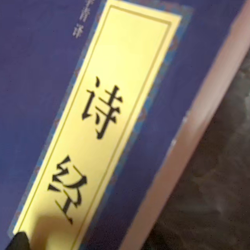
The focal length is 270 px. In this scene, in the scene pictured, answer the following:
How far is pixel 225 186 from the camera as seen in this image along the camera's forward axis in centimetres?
10.1

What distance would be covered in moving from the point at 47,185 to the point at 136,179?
36mm

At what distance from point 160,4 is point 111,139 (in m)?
0.044

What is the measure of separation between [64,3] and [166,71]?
0.054 m

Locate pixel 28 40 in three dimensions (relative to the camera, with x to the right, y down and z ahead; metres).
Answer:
(-0.043, -0.035, 0.111)

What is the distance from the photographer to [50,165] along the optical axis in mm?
100

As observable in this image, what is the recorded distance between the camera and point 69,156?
9.7 cm

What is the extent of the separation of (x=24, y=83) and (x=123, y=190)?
0.061m

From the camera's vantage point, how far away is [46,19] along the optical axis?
10.8cm

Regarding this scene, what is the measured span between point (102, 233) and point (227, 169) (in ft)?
0.157

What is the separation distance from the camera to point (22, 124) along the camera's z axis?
0.108 meters

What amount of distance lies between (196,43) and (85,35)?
0.041m

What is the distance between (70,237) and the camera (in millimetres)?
93

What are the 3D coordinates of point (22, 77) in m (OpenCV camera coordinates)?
(-0.046, -0.019, 0.111)

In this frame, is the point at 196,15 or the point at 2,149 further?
the point at 2,149

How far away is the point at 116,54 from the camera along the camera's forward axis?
9.2 cm

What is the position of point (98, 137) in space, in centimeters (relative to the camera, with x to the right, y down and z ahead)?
(-1.0, 0.4, 9.2)

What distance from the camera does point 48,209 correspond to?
9.8cm

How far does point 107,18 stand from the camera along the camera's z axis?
95mm

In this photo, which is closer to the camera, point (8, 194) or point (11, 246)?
point (11, 246)
